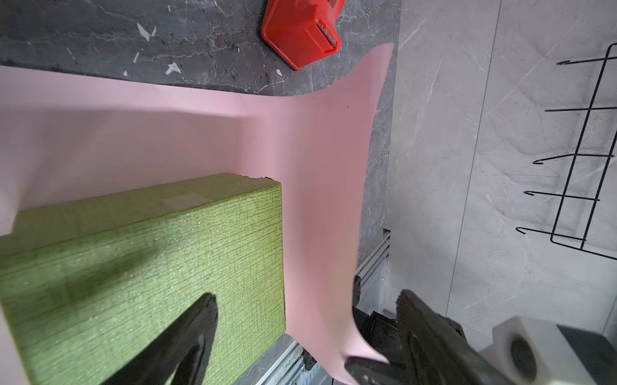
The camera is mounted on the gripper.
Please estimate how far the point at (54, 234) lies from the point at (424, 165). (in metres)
approximately 0.649 meters
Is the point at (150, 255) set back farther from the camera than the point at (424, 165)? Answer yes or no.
no
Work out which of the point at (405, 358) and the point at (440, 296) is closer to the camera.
the point at (405, 358)
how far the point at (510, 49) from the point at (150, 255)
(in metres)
approximately 0.660 meters
